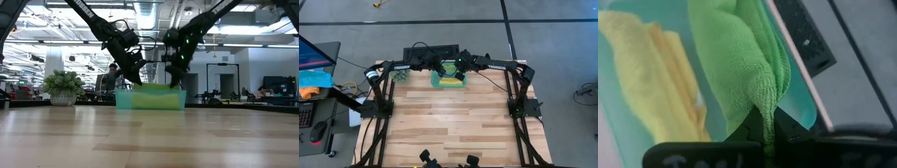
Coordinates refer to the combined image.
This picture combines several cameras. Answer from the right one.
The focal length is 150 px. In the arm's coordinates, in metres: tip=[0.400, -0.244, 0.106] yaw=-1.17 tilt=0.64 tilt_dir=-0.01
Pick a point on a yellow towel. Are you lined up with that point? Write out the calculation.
Yellow towel: at (654, 79)
Going straight down, the gripper lands at: (730, 114)
Gap right in the image ~ -0.098 m
Gap up in the image ~ 0.038 m
Image right, in the arm's axes = (cos(yaw), sin(yaw)) = (cos(-1.17), sin(-1.17)) = (0.390, -0.921)
Image up, in the arm's axes = (-sin(yaw), cos(yaw)) = (0.921, 0.390)
Move = gap right * image right + gap up * image up = -0.098 * (0.390, -0.921) + 0.038 * (0.921, 0.390) = (-0.003, 0.105) m
New position = tip + move = (0.400, -0.244) + (-0.003, 0.105) = (0.397, -0.139) m
Distance to move = sqrt((-0.003)**2 + 0.105**2) = 0.105 m
Lined up (within 0.02 m)? 0.105 >= 0.02, so no
